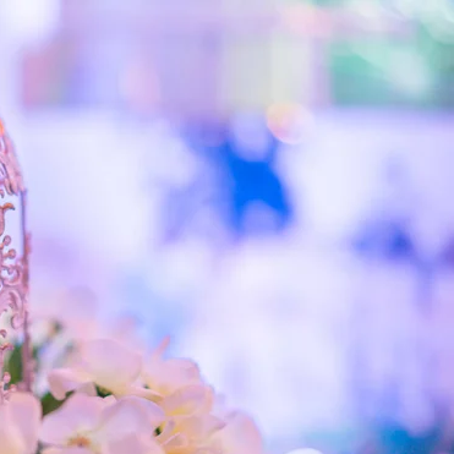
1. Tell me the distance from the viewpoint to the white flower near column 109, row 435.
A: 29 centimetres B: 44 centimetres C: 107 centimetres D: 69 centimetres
D
